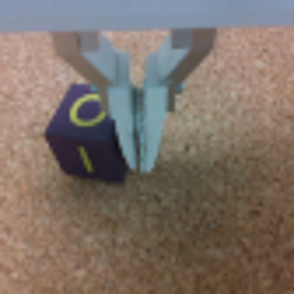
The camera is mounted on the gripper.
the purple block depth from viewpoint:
0.158m.
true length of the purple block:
0.044m.
